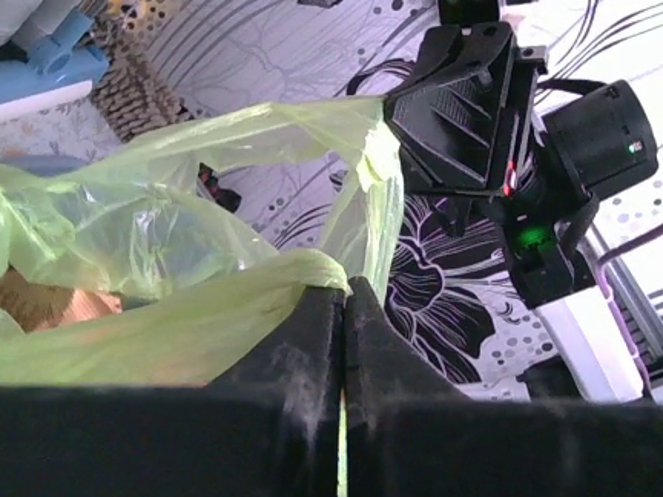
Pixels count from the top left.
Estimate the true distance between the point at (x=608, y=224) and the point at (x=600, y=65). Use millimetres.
Around 215 mm.

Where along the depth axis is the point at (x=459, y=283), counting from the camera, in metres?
It's roughly 0.899 m from the lens.

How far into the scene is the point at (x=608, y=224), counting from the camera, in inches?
Looks like 31.6 in.

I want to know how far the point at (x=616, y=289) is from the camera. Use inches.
Roughly 32.5 in.

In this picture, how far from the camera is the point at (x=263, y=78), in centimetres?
It's about 89.5 cm away.

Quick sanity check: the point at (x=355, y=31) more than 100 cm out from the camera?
Nope.

